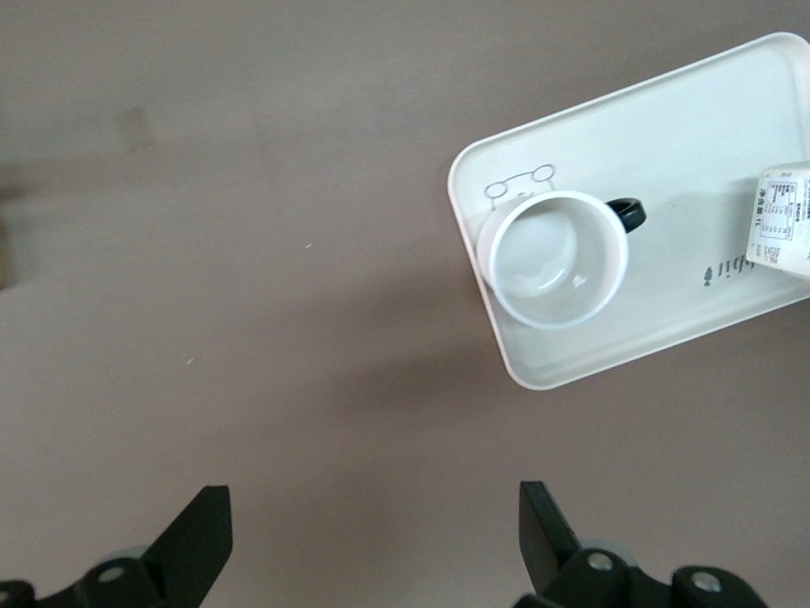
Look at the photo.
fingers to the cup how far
~12.2 in
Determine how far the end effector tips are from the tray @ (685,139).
~15.5 in
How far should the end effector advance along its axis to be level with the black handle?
~7.7 in
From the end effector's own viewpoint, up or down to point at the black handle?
up
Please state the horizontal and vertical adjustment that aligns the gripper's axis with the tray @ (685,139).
right by 9.4 in; up by 7.1 in
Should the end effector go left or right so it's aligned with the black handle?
right
